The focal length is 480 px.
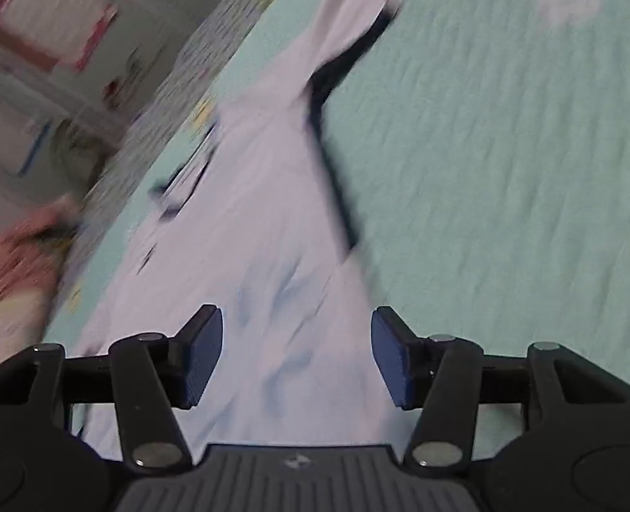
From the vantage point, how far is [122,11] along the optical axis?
7.020 ft

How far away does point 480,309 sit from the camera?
0.788ft

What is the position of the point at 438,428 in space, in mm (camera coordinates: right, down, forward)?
(20, 28, 70)

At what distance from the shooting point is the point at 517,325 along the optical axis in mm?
219

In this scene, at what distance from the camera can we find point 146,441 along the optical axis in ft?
0.211

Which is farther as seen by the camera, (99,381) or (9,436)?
(99,381)

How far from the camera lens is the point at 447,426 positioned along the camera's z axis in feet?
0.230

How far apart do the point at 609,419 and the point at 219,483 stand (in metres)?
0.059

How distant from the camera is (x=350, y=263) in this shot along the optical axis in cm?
34.2

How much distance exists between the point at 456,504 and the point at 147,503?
0.037 metres

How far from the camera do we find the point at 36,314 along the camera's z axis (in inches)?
53.41

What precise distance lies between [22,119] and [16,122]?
52 mm

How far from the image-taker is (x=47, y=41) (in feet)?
6.941

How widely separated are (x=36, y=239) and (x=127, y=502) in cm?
183.6

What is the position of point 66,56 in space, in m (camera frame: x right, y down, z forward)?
(-1.378, -1.074, 2.196)

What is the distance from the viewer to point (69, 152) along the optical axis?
2.528 m

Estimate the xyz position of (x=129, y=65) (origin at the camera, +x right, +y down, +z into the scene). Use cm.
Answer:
(-102.9, -103.7, 233.2)

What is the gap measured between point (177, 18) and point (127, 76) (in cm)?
42.9

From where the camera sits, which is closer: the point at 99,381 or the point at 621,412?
the point at 621,412

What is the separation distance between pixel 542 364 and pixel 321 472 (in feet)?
0.190

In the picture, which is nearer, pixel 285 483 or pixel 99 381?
pixel 285 483
